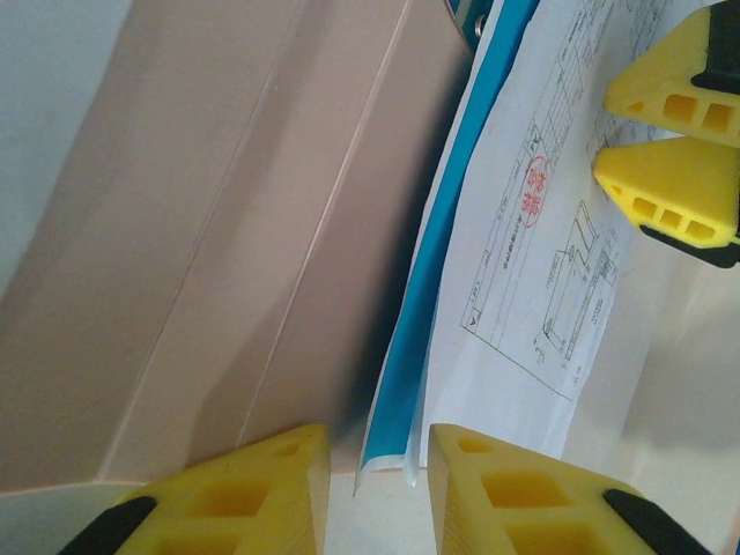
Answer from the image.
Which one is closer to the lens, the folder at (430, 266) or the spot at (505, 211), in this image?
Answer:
The folder at (430, 266).
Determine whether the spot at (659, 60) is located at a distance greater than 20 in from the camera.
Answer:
Nope.
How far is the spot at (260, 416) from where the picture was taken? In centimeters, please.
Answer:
8.7 cm.
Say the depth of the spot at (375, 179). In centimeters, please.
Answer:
9.7 cm.
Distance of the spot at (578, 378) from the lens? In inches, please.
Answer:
10.1 in.
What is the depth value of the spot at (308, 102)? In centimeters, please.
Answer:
7.8 cm.
